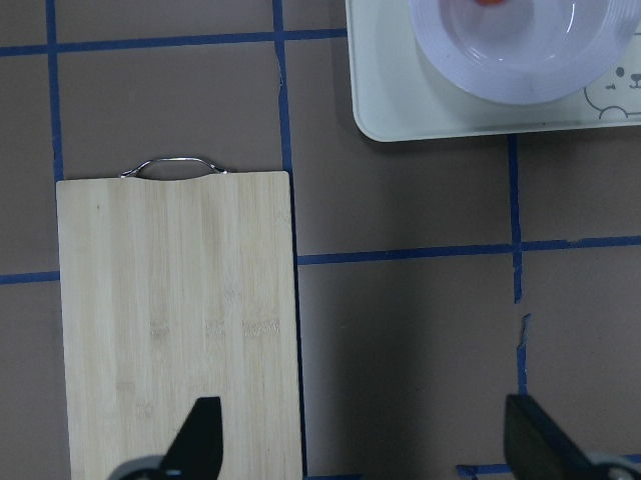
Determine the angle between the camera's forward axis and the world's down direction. 0 degrees
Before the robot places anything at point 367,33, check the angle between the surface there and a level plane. 0 degrees
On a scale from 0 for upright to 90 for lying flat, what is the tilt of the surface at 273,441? 89 degrees
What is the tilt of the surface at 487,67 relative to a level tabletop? 4 degrees
